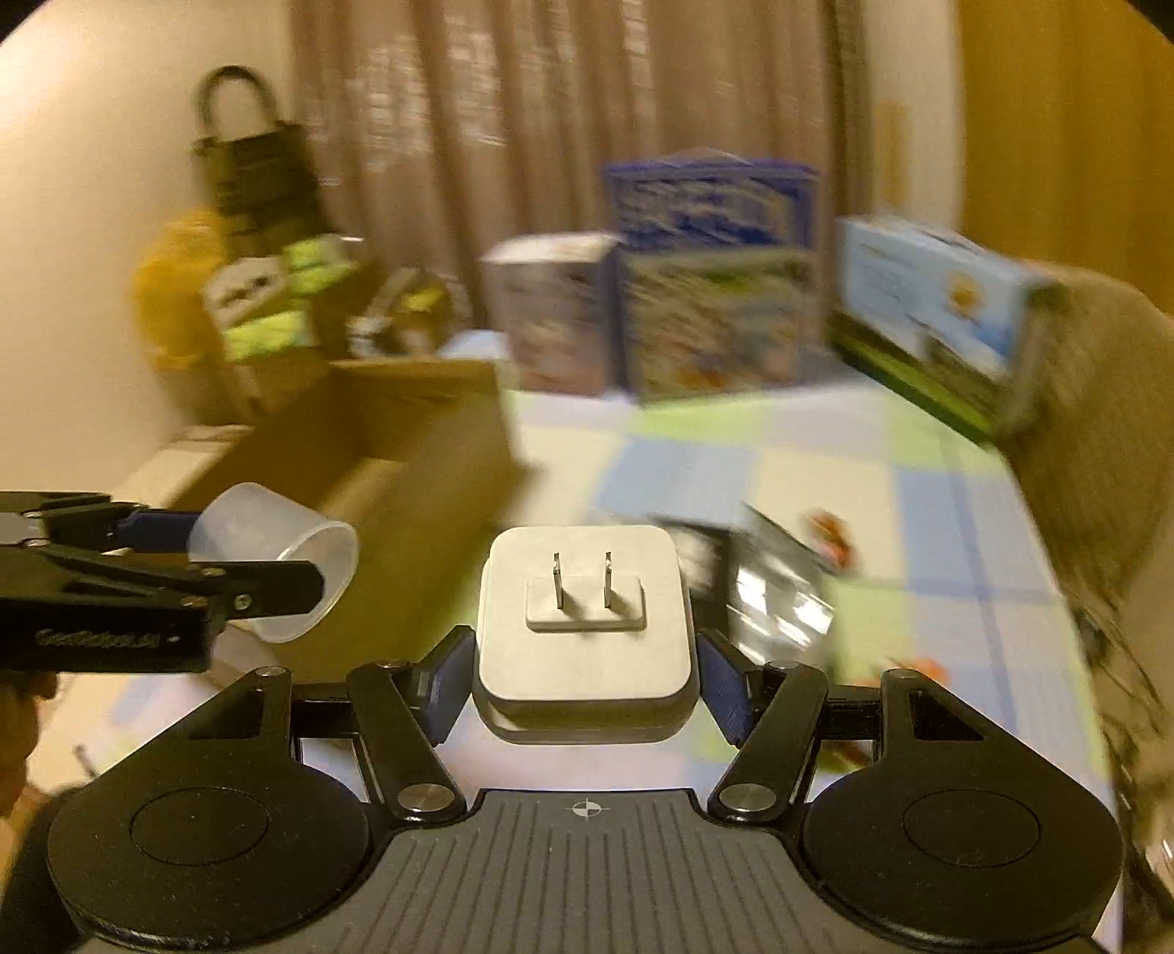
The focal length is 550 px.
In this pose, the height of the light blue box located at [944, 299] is 20.7 cm.
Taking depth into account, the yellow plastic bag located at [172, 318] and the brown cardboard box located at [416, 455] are 144.5 cm apart.
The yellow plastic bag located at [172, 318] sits 119.3 cm from the camera.
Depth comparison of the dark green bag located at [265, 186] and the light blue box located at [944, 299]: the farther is the dark green bag.
